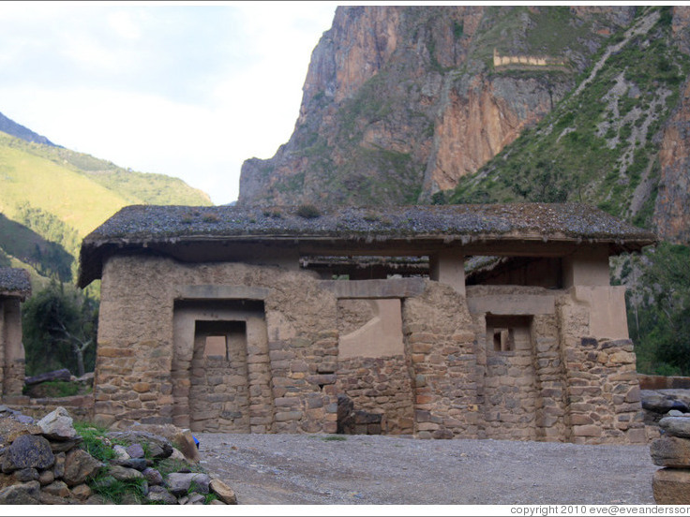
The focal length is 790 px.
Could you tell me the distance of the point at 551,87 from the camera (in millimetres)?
73944

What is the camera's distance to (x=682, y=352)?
27244 mm

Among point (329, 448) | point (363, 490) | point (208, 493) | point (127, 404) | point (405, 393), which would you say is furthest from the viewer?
point (405, 393)

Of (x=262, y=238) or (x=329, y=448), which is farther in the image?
(x=262, y=238)

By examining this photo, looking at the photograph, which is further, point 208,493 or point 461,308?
point 461,308

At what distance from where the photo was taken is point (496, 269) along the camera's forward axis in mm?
19138

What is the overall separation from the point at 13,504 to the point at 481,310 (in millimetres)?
10686

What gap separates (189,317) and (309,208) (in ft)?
10.2

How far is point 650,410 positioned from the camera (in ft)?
52.3

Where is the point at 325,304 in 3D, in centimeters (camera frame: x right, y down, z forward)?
(-36, 87, 1478)

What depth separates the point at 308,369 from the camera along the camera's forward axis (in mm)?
14560

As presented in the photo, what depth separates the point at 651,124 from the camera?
185ft

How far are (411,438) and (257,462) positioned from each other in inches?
173

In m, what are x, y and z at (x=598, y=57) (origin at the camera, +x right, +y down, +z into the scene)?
(22.64, -17.95, 70.89)

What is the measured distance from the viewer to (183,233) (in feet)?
47.3

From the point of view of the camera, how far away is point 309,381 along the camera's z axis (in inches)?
571

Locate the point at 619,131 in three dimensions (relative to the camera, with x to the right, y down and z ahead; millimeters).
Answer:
(19513, -9039, 56507)

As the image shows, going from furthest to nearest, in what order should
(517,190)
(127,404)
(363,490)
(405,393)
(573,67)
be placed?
(573,67)
(517,190)
(405,393)
(127,404)
(363,490)

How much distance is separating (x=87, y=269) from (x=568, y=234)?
30.8 ft

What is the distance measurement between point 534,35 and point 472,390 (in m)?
70.0

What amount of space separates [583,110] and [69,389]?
48480mm

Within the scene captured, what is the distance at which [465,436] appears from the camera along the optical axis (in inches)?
574

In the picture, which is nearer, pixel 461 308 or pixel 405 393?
pixel 461 308
